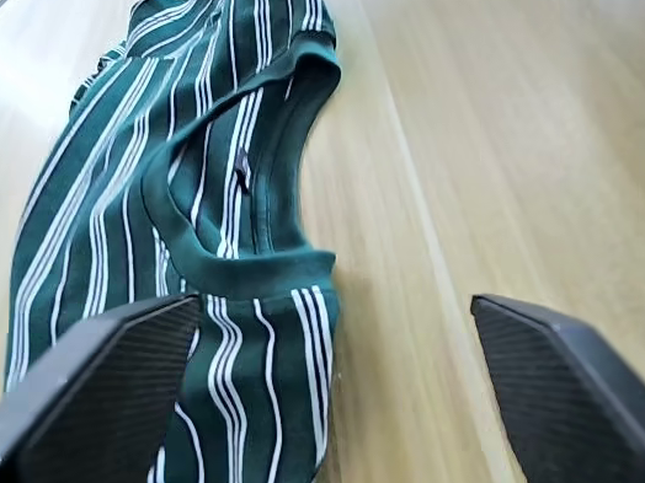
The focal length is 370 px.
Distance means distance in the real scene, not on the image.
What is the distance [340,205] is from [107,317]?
123mm

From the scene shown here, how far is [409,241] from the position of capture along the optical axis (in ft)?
0.51

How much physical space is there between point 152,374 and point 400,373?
8.9cm

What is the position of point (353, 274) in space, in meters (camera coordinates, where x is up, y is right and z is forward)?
(-0.014, 0.014, 0.159)

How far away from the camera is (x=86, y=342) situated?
0.06m

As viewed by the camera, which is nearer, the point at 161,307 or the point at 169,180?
the point at 161,307

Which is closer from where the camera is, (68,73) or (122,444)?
(122,444)

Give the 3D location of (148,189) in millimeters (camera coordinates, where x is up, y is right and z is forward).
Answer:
(29, -100, 219)

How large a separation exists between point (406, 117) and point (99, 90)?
275 mm

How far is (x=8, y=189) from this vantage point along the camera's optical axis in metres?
0.35

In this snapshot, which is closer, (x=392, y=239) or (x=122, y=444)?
(x=122, y=444)

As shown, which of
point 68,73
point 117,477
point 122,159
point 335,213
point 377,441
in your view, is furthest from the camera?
point 68,73

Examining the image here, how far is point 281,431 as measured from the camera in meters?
0.14

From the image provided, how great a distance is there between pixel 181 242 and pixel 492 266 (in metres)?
0.15

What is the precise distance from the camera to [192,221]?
200mm

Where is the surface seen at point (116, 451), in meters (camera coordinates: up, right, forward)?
(-0.036, -0.035, 0.062)

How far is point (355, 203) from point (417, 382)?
8.5 centimetres

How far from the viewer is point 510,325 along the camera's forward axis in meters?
0.08

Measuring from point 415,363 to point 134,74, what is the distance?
31.7 centimetres

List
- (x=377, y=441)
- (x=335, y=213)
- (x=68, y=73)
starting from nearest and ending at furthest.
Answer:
(x=377, y=441)
(x=335, y=213)
(x=68, y=73)

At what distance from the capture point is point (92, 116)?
1.008 feet

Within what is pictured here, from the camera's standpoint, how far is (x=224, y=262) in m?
0.17

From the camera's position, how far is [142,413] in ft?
0.23
